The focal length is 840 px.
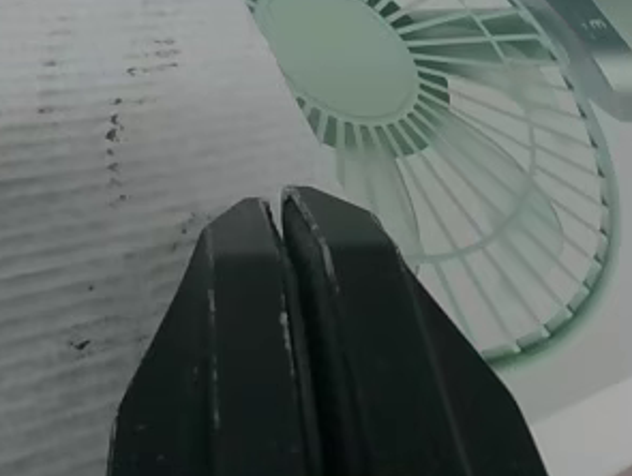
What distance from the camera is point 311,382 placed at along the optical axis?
0.07m

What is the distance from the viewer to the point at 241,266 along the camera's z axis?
0.276 ft

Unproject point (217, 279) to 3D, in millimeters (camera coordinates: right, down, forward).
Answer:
(-10, 4, 82)

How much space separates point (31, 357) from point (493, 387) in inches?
1.84

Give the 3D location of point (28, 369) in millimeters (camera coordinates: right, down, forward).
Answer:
(-30, 14, 87)

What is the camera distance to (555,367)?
0.13 meters

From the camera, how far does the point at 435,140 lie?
5.65 inches

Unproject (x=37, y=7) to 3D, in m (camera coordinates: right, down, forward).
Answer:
(-0.037, -0.031, 0.108)

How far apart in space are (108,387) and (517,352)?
0.06 m

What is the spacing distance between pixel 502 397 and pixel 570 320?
0.232 ft

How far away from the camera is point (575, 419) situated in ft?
0.42

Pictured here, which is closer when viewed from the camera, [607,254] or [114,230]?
[114,230]

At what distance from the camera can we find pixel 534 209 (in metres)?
0.15

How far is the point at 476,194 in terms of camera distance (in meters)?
0.14

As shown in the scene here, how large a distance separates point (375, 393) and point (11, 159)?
0.176ft

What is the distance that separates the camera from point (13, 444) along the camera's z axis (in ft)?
0.27

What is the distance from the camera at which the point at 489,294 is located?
5.19 inches

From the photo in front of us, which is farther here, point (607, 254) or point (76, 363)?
point (607, 254)

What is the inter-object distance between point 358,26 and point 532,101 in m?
0.04
